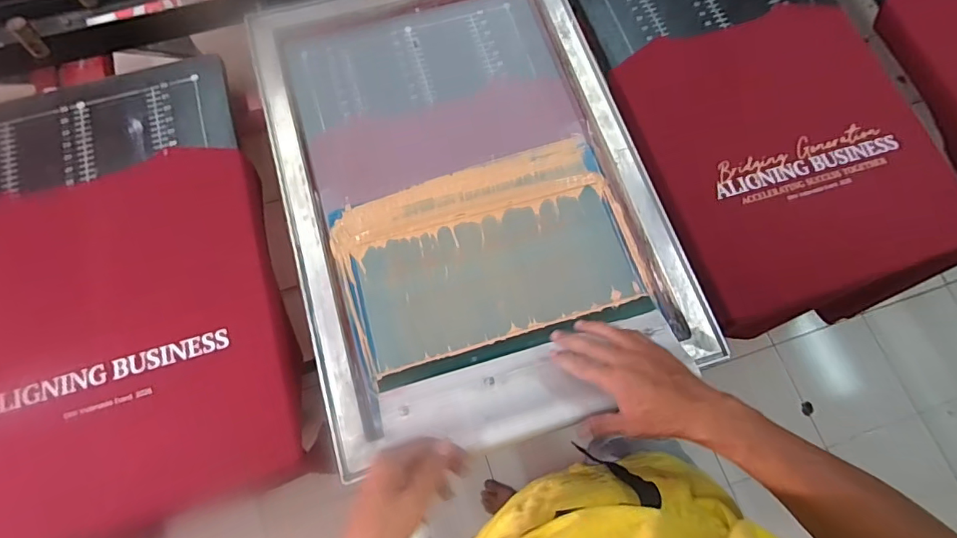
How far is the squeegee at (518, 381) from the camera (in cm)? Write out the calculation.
Endpoints: (376, 445), (676, 339)
Physical span ≈ 36.0 cm
Span in pixels = √((676 − 376)² + (445 − 339)²) = 318 px
Focal length ≈ 500 px
Distance = focal length × physical span ÷ span in pixels = 500 × 36.0 ÷ 318 = 56.6 cm
